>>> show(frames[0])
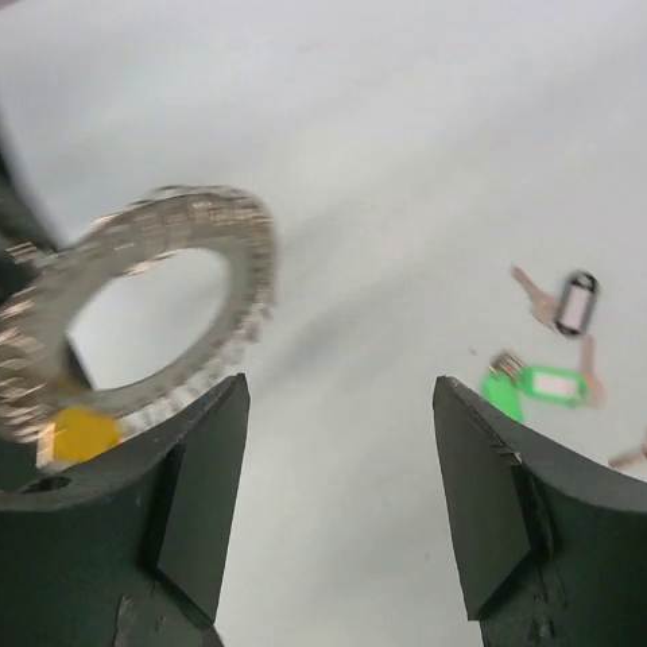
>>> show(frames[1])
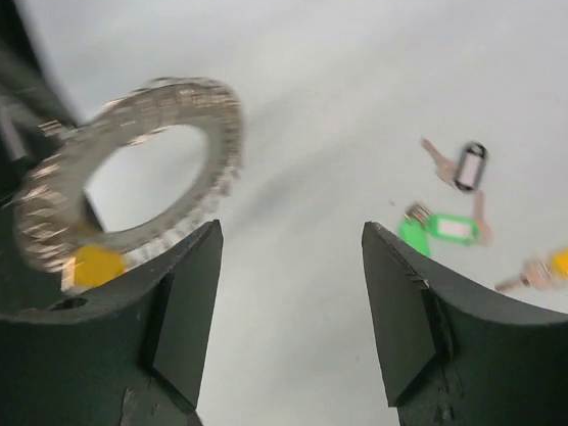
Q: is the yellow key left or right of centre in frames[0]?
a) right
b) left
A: b
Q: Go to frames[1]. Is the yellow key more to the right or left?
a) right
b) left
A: b
